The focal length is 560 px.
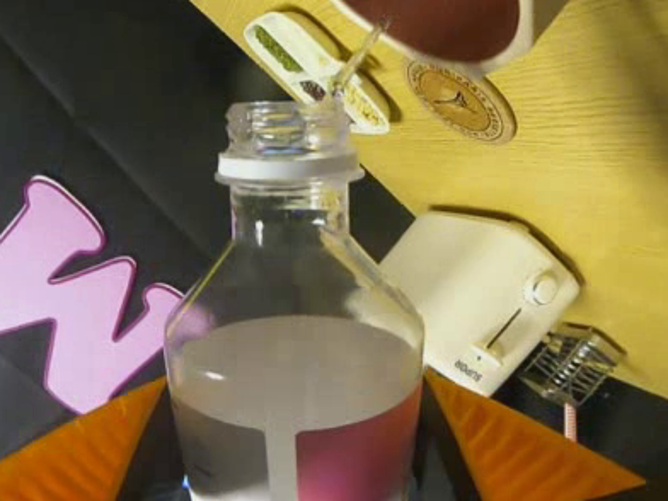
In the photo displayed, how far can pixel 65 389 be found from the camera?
30.02 inches

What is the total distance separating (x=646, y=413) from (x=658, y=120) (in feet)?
3.113

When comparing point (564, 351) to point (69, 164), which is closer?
point (564, 351)

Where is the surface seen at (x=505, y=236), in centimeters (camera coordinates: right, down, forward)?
(15.2, -1.1, 48.0)

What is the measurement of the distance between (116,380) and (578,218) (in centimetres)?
67.3

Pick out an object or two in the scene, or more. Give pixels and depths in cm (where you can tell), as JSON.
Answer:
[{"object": "small gold round disc", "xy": [459, 103], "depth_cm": 39.5}, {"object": "white-and-green flat tag", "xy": [312, 72], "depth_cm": 52.9}, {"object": "clear glass bottle", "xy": [295, 375]}, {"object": "small wire rack", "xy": [573, 362]}, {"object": "white toaster", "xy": [479, 299], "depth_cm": 47.2}]

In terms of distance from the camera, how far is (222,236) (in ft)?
2.513

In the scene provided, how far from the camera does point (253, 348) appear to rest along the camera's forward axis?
0.365ft

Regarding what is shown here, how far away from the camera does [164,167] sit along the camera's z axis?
73.8cm

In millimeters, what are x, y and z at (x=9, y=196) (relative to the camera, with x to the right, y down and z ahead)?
(-466, -72, 705)

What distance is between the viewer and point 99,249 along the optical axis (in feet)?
2.425

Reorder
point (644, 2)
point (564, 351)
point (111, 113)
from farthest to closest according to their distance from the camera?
1. point (111, 113)
2. point (564, 351)
3. point (644, 2)

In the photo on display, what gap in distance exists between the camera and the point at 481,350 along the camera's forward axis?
1.555 ft

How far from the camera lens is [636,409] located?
0.962 metres

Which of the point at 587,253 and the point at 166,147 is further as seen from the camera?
the point at 166,147

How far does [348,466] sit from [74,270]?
0.725 meters

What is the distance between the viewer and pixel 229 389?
0.111 meters

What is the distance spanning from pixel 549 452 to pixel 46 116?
2.586 feet
